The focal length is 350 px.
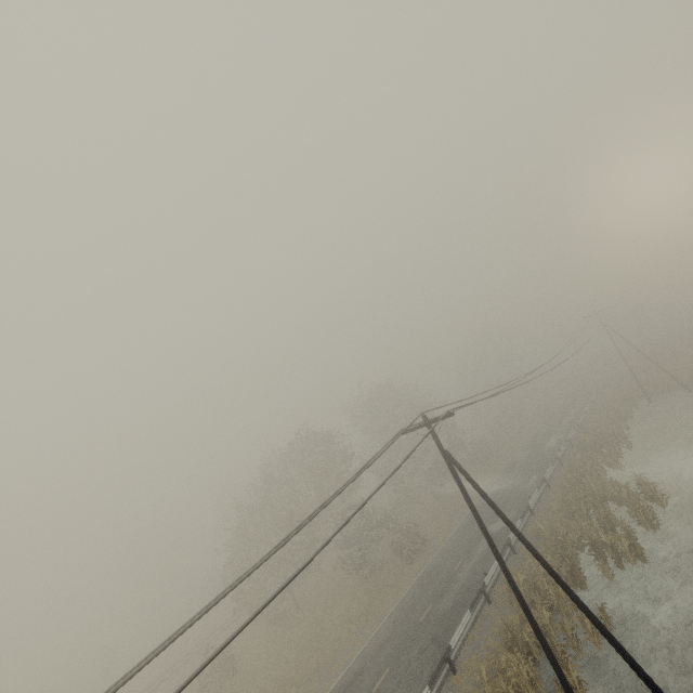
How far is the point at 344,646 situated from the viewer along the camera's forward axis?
2431cm

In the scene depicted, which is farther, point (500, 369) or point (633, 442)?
point (500, 369)

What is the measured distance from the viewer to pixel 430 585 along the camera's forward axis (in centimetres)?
2588

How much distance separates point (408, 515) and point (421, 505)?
8.68 feet

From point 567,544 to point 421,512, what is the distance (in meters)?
23.2

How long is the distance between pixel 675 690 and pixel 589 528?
953cm

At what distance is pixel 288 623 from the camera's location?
32031mm

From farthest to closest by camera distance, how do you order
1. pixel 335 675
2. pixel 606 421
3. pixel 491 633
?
pixel 606 421 → pixel 335 675 → pixel 491 633

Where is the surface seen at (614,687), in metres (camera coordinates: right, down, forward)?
(10.54, 13.39, 13.62)

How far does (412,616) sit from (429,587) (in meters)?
2.96

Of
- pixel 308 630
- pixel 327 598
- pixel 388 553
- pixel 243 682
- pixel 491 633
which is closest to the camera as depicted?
pixel 491 633

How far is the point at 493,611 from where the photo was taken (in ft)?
66.8

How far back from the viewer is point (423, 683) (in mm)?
17594

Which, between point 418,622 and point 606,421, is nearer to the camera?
point 418,622

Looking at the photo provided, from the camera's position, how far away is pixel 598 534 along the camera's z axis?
68.6 ft

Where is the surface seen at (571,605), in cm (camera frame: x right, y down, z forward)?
(1146, 1323, 1767)

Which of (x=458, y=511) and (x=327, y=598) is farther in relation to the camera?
(x=458, y=511)
